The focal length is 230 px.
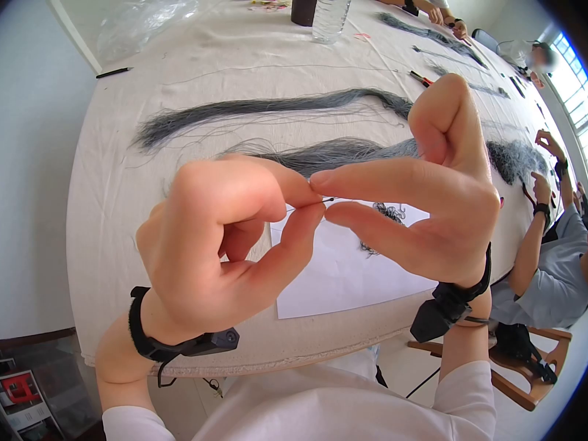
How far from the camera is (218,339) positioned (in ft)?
0.546

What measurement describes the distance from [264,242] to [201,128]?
0.201m

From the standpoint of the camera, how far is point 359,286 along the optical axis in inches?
10.85

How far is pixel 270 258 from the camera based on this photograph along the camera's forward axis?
110mm

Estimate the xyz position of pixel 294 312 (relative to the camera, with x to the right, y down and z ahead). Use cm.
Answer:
(0.3, 11.2, 26.1)

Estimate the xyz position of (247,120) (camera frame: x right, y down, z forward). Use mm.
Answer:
(-70, -155, 318)

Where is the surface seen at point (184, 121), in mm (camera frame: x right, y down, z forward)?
(-168, -157, 296)

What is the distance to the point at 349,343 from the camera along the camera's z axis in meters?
0.259

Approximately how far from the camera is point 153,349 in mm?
125

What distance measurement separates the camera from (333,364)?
35.2 centimetres

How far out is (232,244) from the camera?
4.55 inches

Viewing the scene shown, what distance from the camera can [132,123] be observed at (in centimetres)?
28.9

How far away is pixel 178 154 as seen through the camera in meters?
0.289
